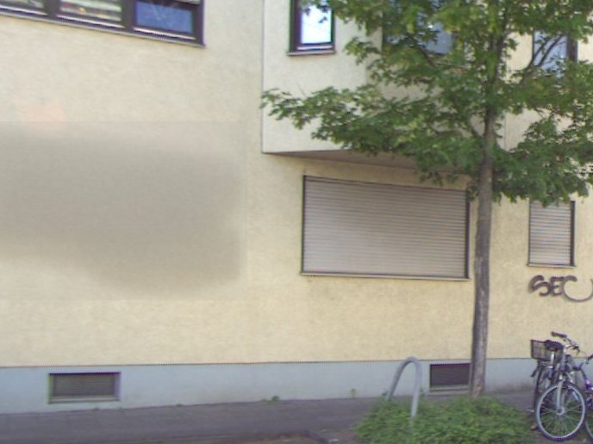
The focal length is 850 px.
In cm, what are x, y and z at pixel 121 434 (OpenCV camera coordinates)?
(-176, 214, 929)

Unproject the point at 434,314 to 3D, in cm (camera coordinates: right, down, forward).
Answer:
(199, 129, 1225)

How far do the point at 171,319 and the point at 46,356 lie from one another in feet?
4.73

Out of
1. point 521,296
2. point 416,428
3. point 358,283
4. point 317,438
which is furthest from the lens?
point 521,296

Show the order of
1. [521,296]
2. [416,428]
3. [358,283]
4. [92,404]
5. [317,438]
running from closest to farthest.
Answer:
1. [416,428]
2. [317,438]
3. [92,404]
4. [358,283]
5. [521,296]

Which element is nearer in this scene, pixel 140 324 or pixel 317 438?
pixel 317 438

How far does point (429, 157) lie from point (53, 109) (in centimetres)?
470

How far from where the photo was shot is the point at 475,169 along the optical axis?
9978 mm

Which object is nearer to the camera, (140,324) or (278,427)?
(278,427)

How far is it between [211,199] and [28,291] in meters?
2.34

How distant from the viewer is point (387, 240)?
1213cm

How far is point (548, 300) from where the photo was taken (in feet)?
42.1

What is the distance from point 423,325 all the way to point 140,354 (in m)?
3.84

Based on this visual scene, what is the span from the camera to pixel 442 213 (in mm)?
12414

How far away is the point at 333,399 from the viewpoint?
37.3ft

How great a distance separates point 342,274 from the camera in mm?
11877

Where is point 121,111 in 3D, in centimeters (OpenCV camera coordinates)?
(-201, -125, 1115)

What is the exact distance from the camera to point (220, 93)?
455 inches

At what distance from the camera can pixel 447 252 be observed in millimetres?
12400

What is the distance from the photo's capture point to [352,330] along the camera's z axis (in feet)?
38.9

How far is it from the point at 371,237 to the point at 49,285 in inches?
161

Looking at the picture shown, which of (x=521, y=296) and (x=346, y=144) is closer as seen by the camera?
(x=346, y=144)

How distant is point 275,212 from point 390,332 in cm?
227
